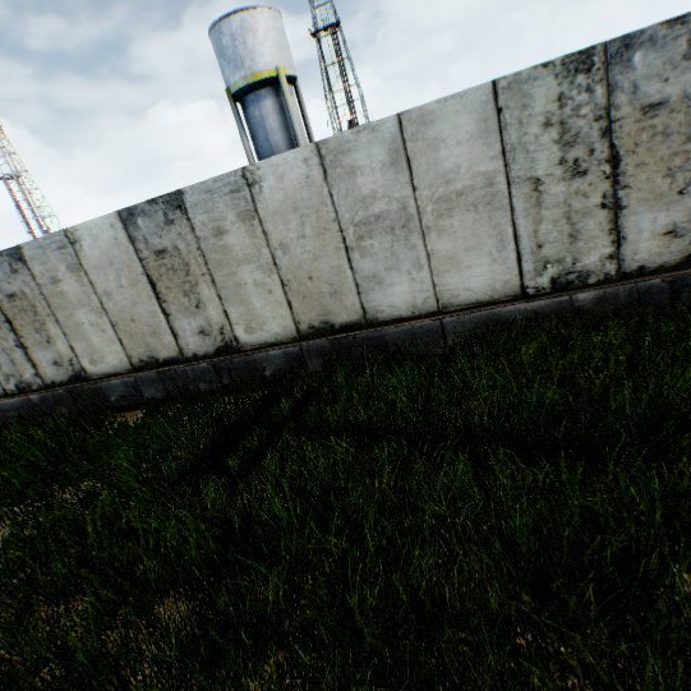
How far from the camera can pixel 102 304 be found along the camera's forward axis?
7670mm

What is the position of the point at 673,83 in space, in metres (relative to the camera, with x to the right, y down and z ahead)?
(3.84, -3.08, 4.81)

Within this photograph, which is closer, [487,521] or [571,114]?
[487,521]

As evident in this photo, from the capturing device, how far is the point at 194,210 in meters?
6.55

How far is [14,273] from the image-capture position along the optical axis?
25.5 feet

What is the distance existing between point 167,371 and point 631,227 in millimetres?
7984

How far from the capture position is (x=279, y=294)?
6.88m

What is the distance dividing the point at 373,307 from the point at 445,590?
4.48 m

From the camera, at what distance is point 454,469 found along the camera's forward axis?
3.86 metres

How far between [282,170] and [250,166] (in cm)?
51

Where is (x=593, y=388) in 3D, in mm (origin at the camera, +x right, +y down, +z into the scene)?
(2671, 462, 4527)

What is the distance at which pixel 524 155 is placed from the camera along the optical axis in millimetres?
5385

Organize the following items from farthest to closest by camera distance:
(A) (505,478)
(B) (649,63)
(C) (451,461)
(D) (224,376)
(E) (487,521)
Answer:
(D) (224,376) → (B) (649,63) → (C) (451,461) → (A) (505,478) → (E) (487,521)

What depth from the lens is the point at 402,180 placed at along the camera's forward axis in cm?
579

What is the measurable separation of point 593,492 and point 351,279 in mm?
4318

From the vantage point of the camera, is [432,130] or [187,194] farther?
[187,194]

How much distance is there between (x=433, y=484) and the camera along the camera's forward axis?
12.3 ft

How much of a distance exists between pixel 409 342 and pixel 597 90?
13.4ft

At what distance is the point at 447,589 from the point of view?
2.93 meters

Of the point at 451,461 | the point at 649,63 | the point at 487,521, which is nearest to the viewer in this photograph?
the point at 487,521

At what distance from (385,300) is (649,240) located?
3.63 metres

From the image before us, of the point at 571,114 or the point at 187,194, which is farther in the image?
the point at 187,194

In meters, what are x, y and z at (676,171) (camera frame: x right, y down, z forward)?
(4.12, -2.18, 5.17)
